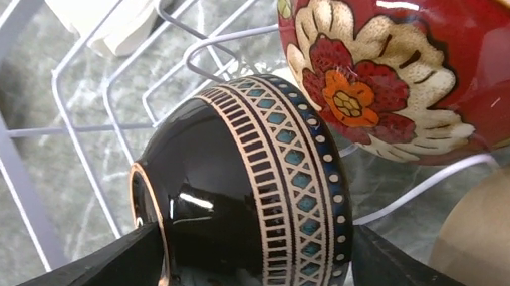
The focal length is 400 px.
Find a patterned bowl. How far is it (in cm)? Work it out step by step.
Position in the image: (238, 176)
Edges: (161, 231), (344, 175)
Apparent size = sqrt((344 - 161)**2 + (231 - 175)**2) = 191 px
Actual size ~ 6.4 cm
Distance from the camera = focal length * actual size / apparent size = 400 * 6.4 / 191 = 13.4 cm
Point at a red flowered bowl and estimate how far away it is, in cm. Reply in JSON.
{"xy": [437, 53], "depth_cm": 9.5}
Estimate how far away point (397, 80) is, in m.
0.105
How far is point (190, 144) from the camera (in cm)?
13.2
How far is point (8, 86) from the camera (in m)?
0.363
